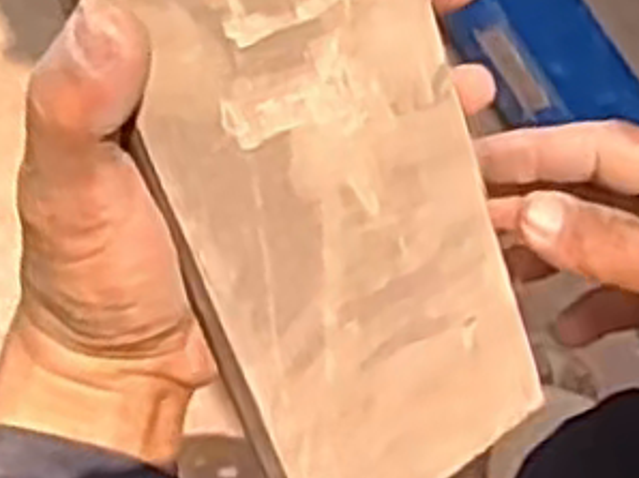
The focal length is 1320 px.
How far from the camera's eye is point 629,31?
1443 mm

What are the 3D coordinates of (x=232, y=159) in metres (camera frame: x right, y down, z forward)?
(-0.023, -0.021, 0.355)

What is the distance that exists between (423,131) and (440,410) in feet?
0.349

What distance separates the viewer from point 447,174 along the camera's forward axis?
408mm

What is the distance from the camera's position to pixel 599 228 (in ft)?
1.375

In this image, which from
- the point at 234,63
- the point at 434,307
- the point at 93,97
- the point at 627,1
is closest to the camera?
the point at 93,97

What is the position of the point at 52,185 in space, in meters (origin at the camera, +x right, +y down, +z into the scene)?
(-0.065, -0.013, 0.327)

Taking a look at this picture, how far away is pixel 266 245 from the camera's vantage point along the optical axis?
1.230 ft

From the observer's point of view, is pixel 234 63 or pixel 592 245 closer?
pixel 234 63

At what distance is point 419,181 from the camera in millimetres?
402

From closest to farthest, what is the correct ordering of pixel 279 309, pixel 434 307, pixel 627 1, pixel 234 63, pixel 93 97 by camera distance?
pixel 93 97
pixel 234 63
pixel 279 309
pixel 434 307
pixel 627 1

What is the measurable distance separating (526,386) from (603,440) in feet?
2.069

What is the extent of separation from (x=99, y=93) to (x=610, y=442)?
84.7 centimetres

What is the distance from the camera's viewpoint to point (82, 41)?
300mm

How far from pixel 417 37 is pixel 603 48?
1.095 m

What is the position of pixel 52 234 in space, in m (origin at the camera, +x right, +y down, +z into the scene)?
(-0.067, -0.001, 0.337)

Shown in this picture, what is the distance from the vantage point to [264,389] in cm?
39.4

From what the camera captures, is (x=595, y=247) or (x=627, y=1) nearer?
(x=595, y=247)

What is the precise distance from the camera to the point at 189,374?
395 millimetres

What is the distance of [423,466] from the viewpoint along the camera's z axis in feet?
1.500

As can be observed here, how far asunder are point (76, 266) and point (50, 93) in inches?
2.12

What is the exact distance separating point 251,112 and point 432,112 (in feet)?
0.214
